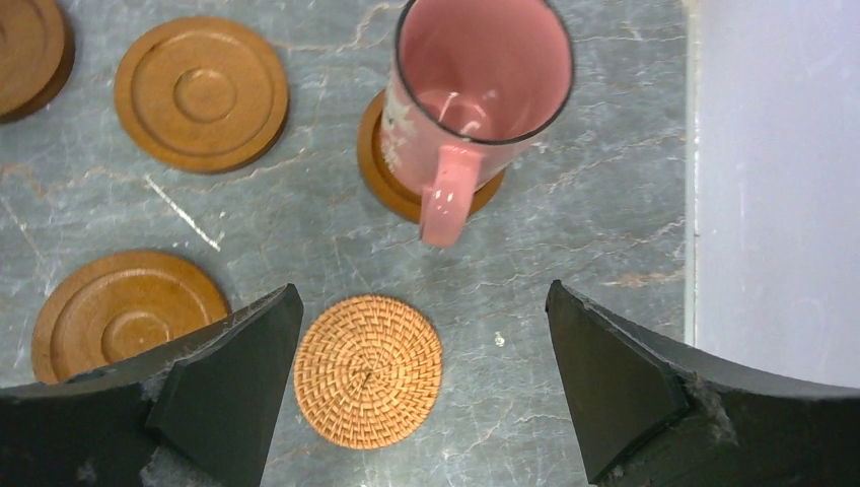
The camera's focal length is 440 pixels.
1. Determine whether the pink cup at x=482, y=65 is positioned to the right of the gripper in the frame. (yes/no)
Yes
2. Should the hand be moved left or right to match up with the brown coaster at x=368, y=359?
left
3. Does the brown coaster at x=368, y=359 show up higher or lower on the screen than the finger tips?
Lower
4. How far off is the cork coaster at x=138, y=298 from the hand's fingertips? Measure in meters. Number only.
0.214
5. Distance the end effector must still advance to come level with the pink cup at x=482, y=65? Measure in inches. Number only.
7.0
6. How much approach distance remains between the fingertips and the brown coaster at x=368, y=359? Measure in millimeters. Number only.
43
